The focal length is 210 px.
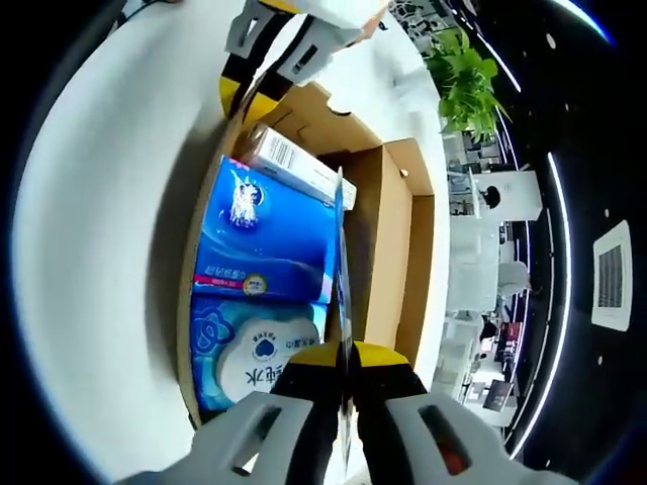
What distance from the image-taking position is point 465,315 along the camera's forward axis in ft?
6.81

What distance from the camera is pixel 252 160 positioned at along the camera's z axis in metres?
0.14

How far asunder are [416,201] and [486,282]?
782 mm

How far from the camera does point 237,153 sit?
0.18 metres

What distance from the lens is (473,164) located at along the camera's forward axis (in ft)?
14.57

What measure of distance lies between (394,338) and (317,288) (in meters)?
0.19

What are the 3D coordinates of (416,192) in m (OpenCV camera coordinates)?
(0.133, -0.092, 0.340)

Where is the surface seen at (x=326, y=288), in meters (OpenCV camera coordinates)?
(-0.011, 0.040, 0.203)

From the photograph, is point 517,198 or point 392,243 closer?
point 392,243

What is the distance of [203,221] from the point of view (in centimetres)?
11.7

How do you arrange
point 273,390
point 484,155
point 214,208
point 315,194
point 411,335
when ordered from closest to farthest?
point 273,390 → point 214,208 → point 315,194 → point 411,335 → point 484,155

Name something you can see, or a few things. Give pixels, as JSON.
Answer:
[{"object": "blue film sheet", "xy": [342, 273]}]

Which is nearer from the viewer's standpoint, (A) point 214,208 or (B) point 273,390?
(B) point 273,390

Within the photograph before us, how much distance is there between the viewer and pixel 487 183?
4172 millimetres

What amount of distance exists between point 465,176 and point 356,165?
3990 mm

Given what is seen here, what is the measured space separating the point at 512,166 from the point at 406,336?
5925 mm

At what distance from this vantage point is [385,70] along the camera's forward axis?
0.49m

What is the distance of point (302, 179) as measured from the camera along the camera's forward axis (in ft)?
0.58
